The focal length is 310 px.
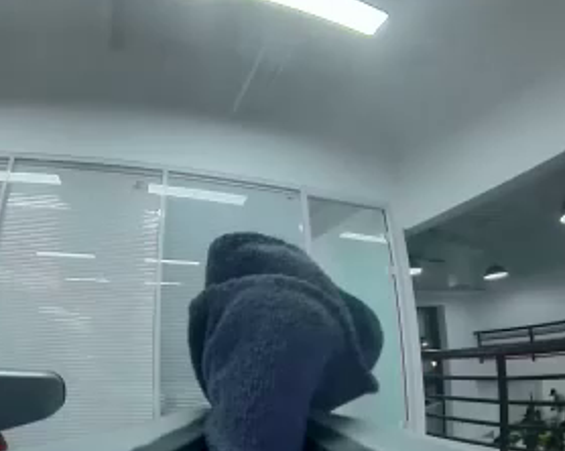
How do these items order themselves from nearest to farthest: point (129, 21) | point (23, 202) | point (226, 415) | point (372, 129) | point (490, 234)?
point (226, 415) < point (23, 202) < point (129, 21) < point (372, 129) < point (490, 234)

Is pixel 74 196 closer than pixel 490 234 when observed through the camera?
Yes

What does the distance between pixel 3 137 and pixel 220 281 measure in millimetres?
2684

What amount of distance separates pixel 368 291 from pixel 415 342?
2.335 ft

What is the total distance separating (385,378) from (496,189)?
190.4 centimetres

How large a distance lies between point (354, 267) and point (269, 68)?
6.508 feet

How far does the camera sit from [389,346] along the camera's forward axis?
2729 millimetres

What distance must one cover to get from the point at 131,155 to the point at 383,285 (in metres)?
2.513

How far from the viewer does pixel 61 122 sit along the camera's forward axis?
197.8 centimetres

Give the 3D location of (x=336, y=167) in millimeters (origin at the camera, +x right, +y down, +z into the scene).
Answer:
(529, -569, 3022)

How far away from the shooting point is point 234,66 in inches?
115.15

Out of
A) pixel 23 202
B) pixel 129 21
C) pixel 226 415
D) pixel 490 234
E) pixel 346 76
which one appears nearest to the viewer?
pixel 226 415

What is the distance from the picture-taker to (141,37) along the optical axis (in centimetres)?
252.4

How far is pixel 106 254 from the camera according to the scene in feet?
5.974

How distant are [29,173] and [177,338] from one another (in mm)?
1580

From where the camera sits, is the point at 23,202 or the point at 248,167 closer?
the point at 23,202

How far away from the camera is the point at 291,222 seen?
254.3cm

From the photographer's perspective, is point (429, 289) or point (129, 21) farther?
point (429, 289)

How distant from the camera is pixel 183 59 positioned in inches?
106.16

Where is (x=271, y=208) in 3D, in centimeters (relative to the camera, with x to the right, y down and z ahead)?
(-8.9, -14.2, 250.0)

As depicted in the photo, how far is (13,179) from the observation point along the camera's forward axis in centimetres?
169.1

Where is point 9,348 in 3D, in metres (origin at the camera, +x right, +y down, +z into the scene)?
(-1.640, 0.713, 1.339)

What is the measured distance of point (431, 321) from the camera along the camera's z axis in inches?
158.74
